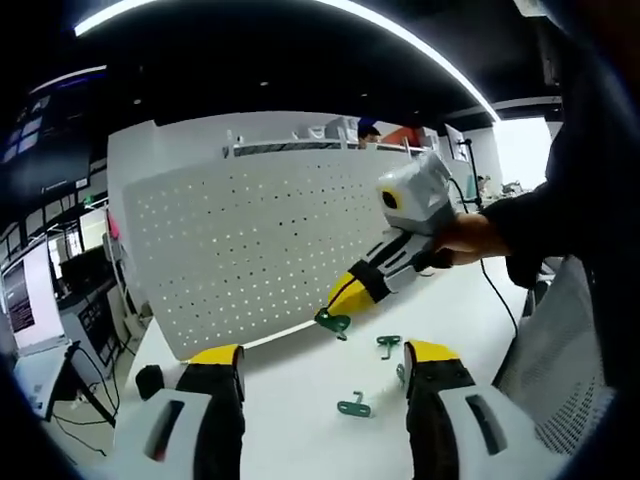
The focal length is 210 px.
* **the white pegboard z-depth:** 14.5 inches
